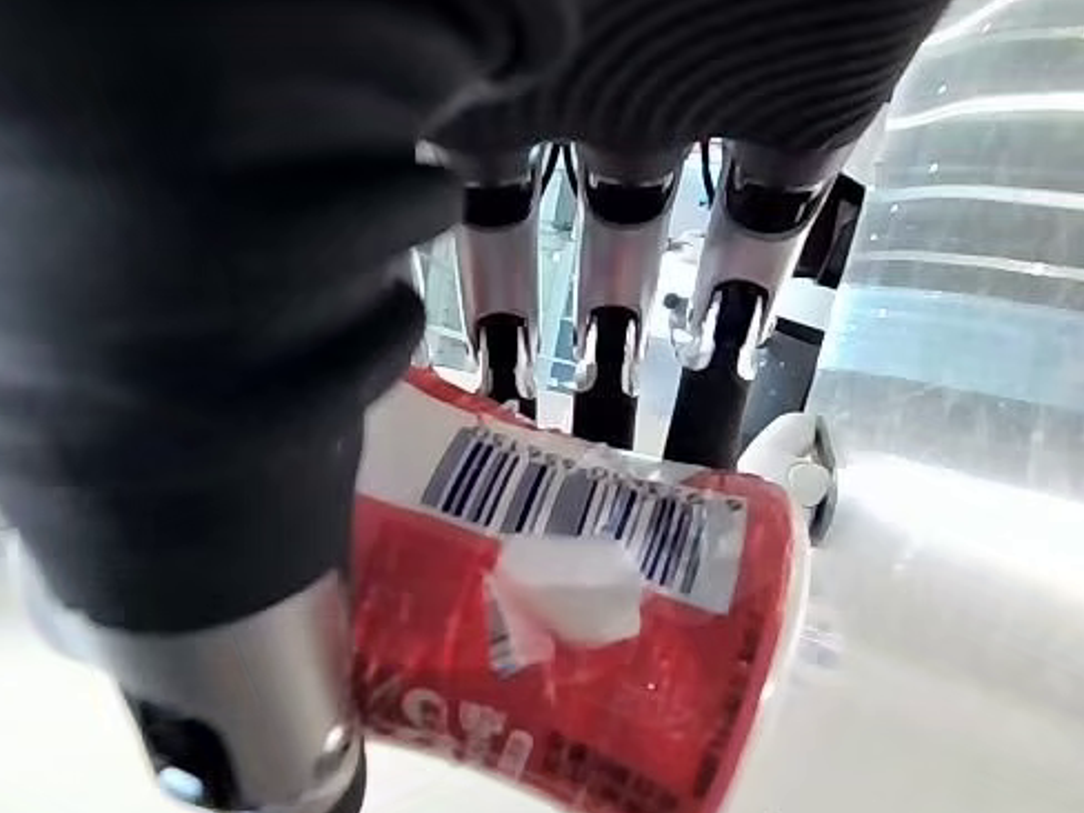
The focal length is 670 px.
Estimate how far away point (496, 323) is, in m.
0.15
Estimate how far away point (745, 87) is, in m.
0.08
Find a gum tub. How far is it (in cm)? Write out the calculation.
Pixel: (583, 629)
Endpoints: (502, 778), (605, 450)
Size in the image = √((605 - 502)² + (778 - 450)²) = 344 px
Physical size ≈ 4.9 cm
Depth = focal length · physical size / size in the image = 670 · 4.9 / 344 = 9.5 cm
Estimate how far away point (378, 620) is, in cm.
9.2
